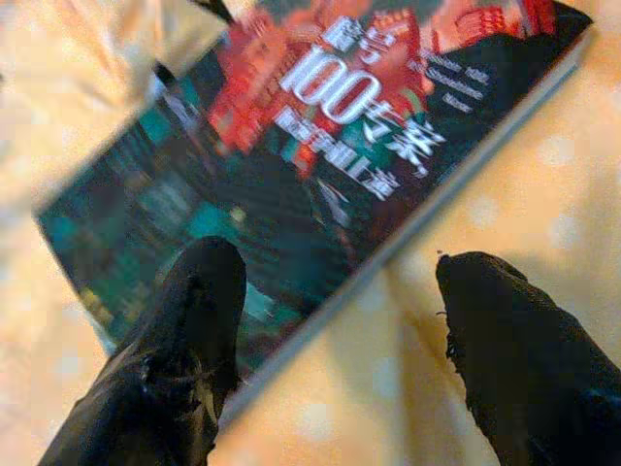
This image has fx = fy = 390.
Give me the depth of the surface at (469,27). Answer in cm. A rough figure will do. 13
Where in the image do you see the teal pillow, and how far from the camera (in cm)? No teal pillow in view.
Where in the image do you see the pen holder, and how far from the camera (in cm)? Pen holder not visible.
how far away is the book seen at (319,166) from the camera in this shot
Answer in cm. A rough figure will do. 14
